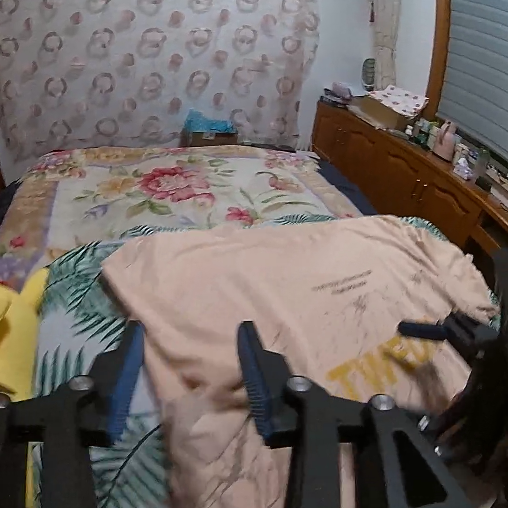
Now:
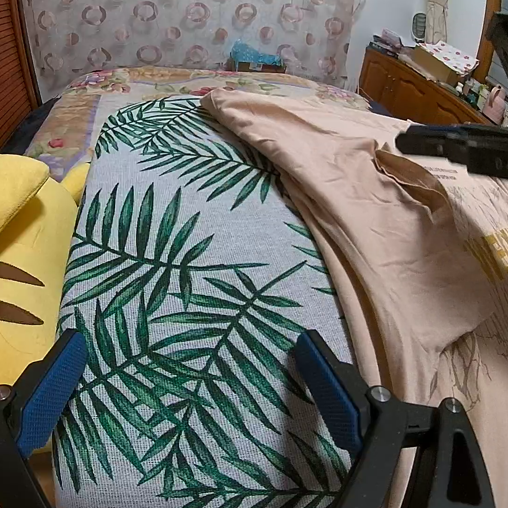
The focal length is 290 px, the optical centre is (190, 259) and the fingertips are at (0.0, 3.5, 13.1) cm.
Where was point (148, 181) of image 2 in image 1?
[79, 345]
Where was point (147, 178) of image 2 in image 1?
[78, 342]
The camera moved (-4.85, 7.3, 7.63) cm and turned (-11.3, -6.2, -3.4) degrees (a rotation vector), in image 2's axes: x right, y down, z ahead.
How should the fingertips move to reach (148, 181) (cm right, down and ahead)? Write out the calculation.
Same point in image 1: (79, 345)
Lens distortion: too large to triangulate
Depth ≈ 18.0 cm
Right of the camera ≈ -2.7 cm
Down from the camera ≈ -5.0 cm
Offset = (right, down, depth) − fingertips = (-2.7, -5.0, 18.0) − (0.0, 3.5, 13.1) = (-2.7, -8.5, 4.9) cm
Between the fingers? no
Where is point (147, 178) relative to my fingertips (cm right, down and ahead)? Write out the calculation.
Same point in image 1: (78, 342)
Lens distortion: too large to triangulate
Depth ≈ 18.2 cm
Right of the camera ≈ -2.8 cm
Down from the camera ≈ -5.3 cm
Offset = (right, down, depth) − fingertips = (-2.8, -5.3, 18.2) − (0.0, 3.5, 13.1) = (-2.8, -8.8, 5.1) cm
Between the fingers? no
